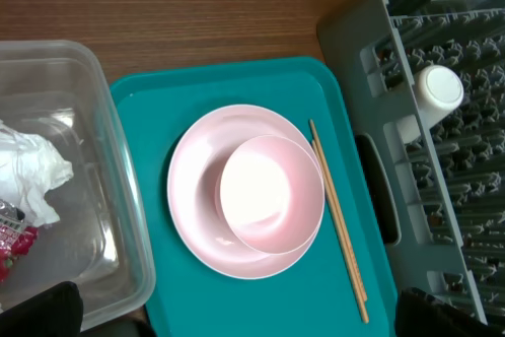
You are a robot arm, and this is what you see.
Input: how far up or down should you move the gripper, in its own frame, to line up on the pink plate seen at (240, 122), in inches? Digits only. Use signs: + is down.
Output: 1.1
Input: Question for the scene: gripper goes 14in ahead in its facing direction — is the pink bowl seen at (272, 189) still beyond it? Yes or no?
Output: no
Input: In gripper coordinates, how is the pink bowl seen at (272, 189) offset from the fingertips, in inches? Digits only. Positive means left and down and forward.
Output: (-1.4, 3.9, 10.5)
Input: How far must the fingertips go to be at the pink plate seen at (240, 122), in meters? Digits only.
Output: 0.288
